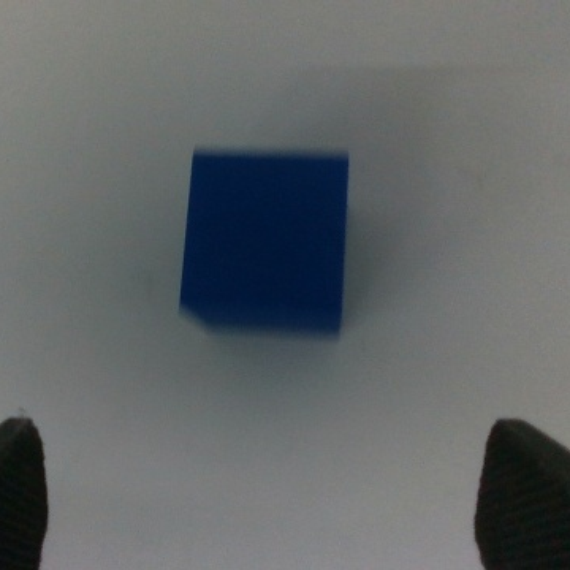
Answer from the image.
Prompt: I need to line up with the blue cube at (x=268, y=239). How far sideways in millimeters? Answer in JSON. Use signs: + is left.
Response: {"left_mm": -8}

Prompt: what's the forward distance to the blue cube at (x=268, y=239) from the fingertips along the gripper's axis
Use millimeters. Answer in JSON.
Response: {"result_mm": 110}

